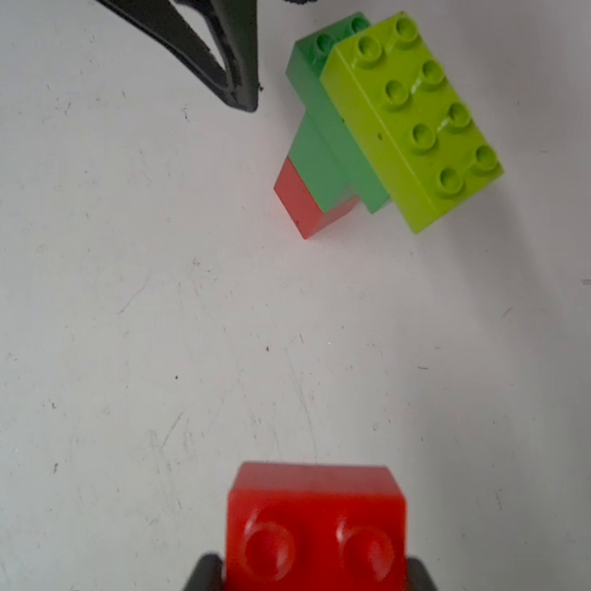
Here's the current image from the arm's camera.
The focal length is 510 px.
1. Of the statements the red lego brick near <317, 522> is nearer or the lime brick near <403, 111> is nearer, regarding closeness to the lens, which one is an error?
the lime brick is nearer
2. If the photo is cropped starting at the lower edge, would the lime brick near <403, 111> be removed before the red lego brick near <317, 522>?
no
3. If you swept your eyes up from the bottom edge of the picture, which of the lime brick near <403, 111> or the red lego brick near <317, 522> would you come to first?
the red lego brick
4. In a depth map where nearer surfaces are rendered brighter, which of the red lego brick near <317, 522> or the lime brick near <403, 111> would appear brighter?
the red lego brick
